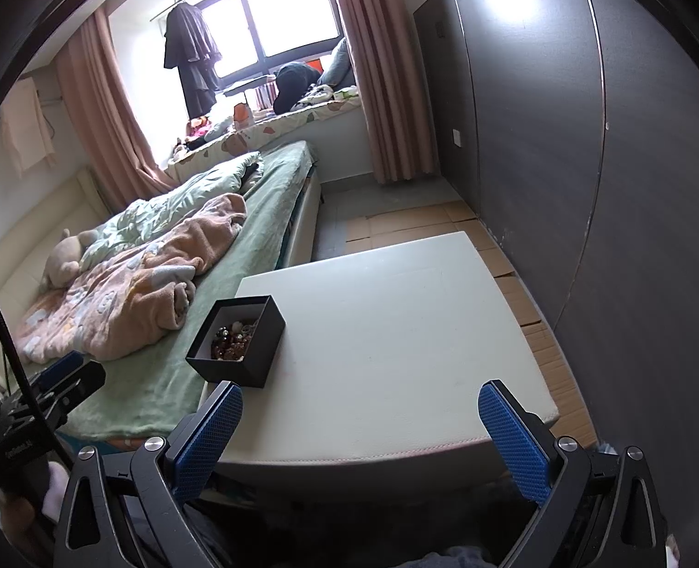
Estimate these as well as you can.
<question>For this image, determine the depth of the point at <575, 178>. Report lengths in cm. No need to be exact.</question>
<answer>I'd estimate 50 centimeters.</answer>
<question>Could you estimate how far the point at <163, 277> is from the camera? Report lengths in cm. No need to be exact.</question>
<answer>I'd estimate 52 centimeters.</answer>
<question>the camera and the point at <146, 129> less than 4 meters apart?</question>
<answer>Yes.</answer>
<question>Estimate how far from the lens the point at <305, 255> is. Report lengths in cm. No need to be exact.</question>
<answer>Its depth is about 114 centimeters.</answer>
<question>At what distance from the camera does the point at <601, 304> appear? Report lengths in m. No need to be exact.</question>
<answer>Its depth is about 0.48 meters.</answer>
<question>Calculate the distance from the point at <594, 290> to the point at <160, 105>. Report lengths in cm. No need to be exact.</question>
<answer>Around 304 centimeters.</answer>
